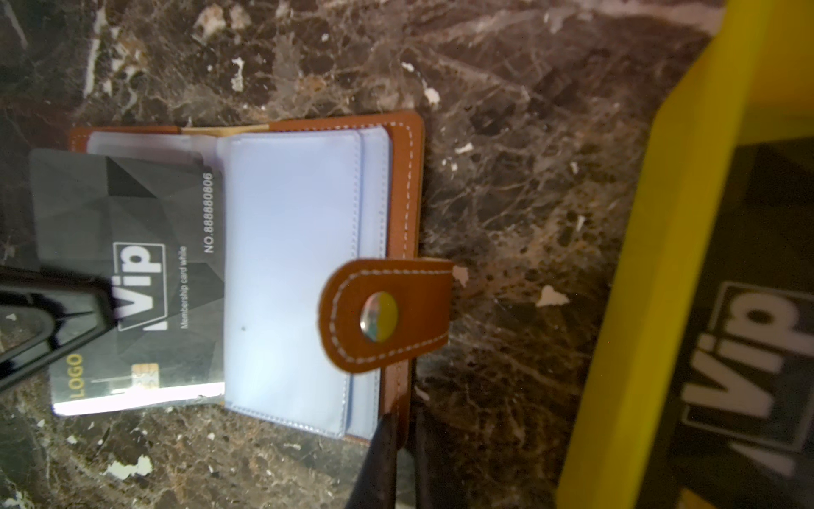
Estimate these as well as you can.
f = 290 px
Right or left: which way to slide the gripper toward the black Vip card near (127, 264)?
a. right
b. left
b. left

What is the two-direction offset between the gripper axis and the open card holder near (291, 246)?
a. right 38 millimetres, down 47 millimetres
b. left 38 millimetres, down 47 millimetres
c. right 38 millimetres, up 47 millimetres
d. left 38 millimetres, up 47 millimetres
d. left 38 millimetres, up 47 millimetres

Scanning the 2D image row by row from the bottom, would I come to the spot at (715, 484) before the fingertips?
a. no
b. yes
b. yes

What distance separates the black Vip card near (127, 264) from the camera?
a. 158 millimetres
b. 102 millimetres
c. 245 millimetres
b. 102 millimetres

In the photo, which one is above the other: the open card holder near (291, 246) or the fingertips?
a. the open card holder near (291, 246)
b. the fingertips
a. the open card holder near (291, 246)

